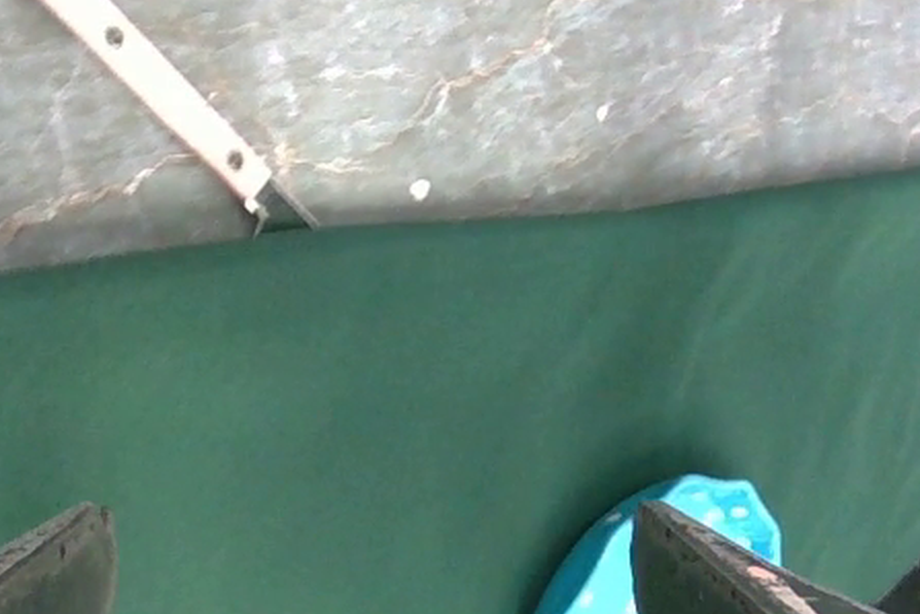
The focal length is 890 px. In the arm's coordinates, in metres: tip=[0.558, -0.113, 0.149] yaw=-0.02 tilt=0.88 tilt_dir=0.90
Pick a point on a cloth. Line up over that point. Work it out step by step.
Cloth: pixel (357, 406)
Spot straight below the gripper: (115, 397)
Offset right in the picture ≈ 0.086 m
Offset up in the picture ≈ -0.016 m
Picture right, in the arm's axes = (cos(yaw), sin(yaw)) = (cos(-0.02), sin(-0.02)) = (1.000, -0.020)
Picture up, in the arm's axes = (-sin(yaw), cos(yaw)) = (0.020, 1.000)
Move = offset right × picture right + offset up × picture up = 0.086 × (1.000, -0.020) + (-0.016) × (0.020, 1.000) = (0.086, -0.018) m
New position = tip + move = (0.558, -0.113) + (0.086, -0.018) = (0.644, -0.131) m
Length of the move = √(0.086² + (-0.018)²) = 0.088 m
Lined up before the move (within 0.02 m)? 0.088 ≥ 0.02, so no
